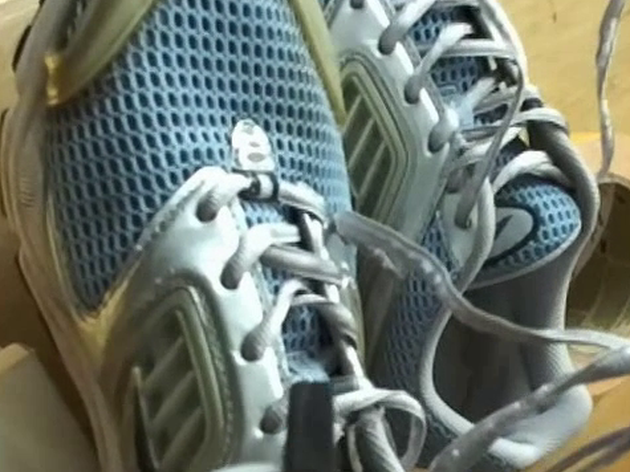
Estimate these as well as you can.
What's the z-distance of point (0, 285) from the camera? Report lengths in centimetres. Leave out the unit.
32.0
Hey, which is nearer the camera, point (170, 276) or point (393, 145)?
point (170, 276)
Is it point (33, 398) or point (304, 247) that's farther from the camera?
point (33, 398)
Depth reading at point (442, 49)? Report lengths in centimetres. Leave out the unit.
31.5
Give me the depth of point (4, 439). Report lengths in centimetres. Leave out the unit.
27.9
